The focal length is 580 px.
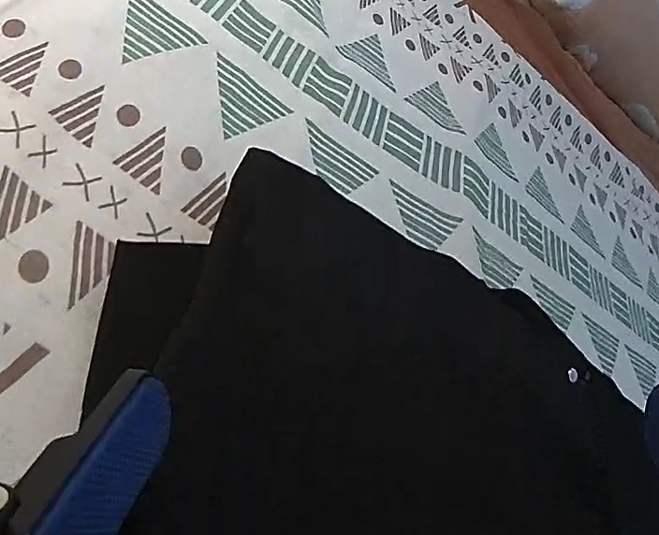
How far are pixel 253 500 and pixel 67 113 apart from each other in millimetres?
212

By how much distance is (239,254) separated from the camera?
0.28 meters

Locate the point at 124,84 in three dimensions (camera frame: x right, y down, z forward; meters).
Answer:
(-0.124, -0.104, 0.308)

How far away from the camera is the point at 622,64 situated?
2.872 feet

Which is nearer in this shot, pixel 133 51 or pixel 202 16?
pixel 133 51

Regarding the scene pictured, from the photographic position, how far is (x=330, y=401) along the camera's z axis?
27.5cm

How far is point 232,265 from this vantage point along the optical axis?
0.28 meters

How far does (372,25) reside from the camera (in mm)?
523

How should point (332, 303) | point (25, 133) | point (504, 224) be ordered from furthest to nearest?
point (504, 224) → point (332, 303) → point (25, 133)

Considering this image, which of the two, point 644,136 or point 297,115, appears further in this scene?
point 644,136

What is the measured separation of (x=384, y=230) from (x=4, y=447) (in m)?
0.24

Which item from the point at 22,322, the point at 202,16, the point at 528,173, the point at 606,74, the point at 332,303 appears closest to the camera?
the point at 22,322

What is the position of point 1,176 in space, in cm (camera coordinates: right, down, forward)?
(-15.4, -3.8, 22.9)

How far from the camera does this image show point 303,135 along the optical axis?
1.267 feet

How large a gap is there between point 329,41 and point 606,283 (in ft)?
1.26

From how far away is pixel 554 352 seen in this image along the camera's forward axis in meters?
0.40

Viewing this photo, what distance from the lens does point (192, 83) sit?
342 mm

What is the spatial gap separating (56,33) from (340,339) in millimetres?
241

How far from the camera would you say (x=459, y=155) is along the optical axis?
0.48m

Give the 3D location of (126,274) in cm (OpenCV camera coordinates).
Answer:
(-9.0, 0.4, 23.9)

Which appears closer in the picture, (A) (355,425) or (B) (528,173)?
(A) (355,425)

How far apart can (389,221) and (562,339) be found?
0.17 m

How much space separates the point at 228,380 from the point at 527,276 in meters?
0.31
